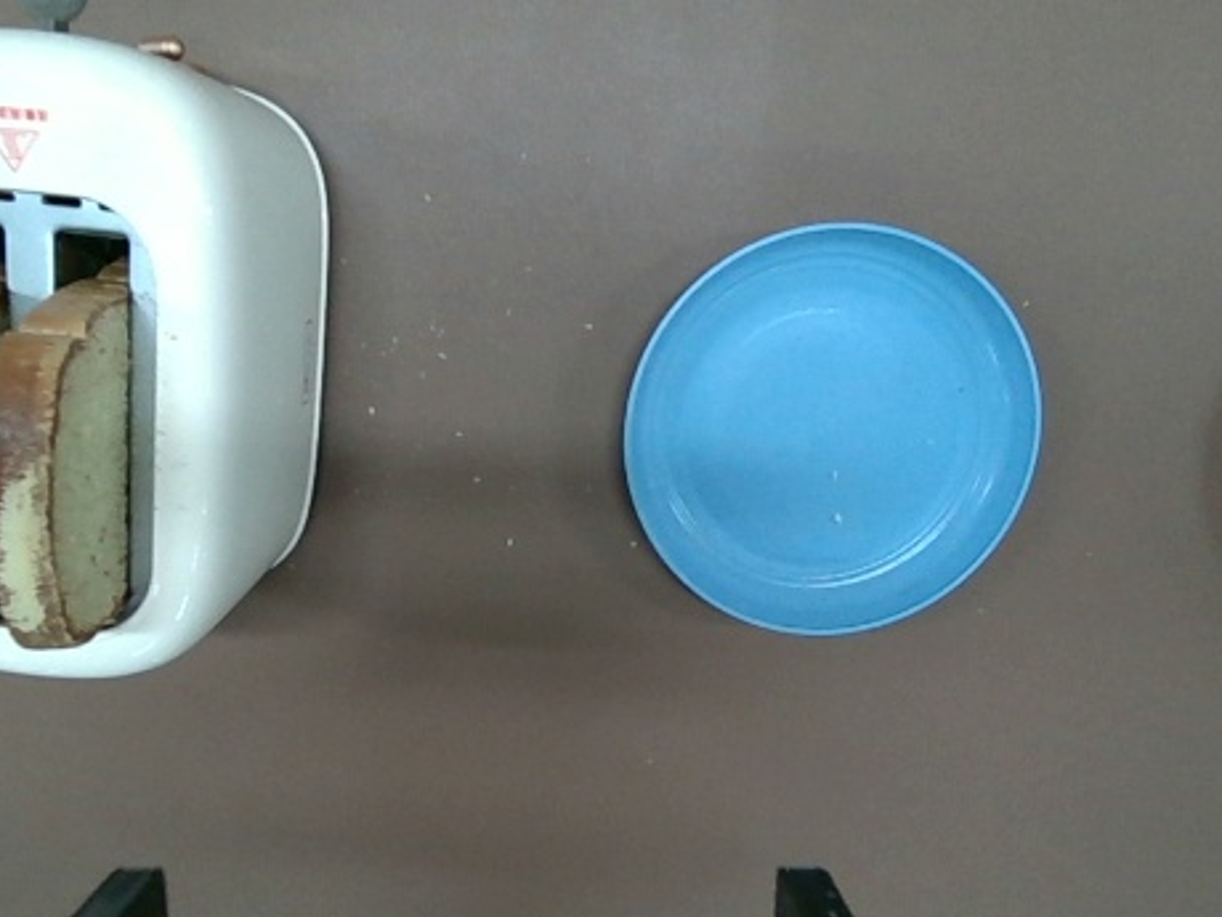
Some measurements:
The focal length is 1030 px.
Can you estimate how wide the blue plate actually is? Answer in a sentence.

From the image, the width of the blue plate is estimated at 20.0 centimetres.

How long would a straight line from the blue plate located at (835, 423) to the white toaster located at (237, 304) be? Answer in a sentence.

The Euclidean distance from the blue plate to the white toaster measures 29.2 centimetres.

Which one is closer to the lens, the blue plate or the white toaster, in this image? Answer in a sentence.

Depth-wise, of the blue plate and the white toaster, the nearer is the white toaster.

